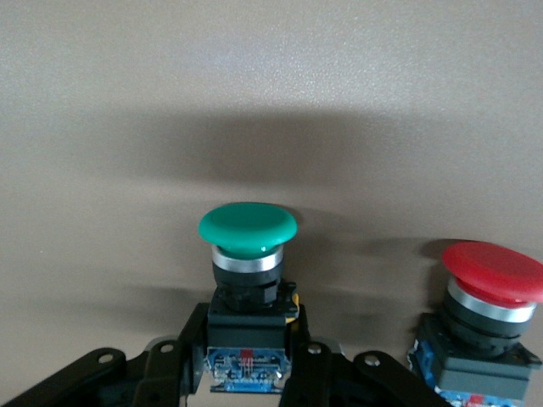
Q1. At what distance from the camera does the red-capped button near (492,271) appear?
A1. 11.8 cm

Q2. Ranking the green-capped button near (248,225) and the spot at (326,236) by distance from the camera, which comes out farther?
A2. the spot at (326,236)

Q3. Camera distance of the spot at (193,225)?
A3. 15.2 cm

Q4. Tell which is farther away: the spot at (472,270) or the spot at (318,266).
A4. the spot at (318,266)

